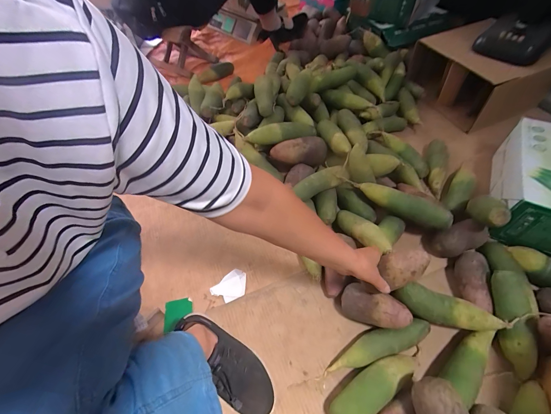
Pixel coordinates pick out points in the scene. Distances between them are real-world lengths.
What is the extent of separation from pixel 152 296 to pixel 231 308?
7.63 inches

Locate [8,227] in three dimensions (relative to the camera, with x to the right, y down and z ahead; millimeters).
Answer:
(-177, 14, 176)

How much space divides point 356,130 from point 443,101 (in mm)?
524

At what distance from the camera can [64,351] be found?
206 mm

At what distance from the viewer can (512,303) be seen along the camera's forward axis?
1.740 feet

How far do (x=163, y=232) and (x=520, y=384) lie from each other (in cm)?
84.9

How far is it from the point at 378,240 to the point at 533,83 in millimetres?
867

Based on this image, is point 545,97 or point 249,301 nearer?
point 249,301

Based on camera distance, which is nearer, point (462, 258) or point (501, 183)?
point (462, 258)

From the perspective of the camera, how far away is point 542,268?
0.614 metres

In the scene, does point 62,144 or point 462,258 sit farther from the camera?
point 462,258

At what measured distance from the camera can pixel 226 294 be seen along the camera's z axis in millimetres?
637

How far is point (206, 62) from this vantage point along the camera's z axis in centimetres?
124.1

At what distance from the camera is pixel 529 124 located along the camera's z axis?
0.756 meters

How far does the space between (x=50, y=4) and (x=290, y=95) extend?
0.796 meters

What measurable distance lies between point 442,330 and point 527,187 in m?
0.378

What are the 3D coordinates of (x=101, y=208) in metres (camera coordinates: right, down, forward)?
(-0.137, 0.001, 0.208)

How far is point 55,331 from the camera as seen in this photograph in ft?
0.702

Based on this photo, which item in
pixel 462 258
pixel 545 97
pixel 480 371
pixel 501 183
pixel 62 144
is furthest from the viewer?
pixel 545 97

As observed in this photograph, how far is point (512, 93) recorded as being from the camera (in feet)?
2.896

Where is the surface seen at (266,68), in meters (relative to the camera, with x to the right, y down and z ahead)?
(-0.039, -0.598, 1.151)

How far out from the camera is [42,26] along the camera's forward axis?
0.411 ft

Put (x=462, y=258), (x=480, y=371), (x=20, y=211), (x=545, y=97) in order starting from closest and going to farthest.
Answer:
(x=20, y=211) < (x=480, y=371) < (x=462, y=258) < (x=545, y=97)
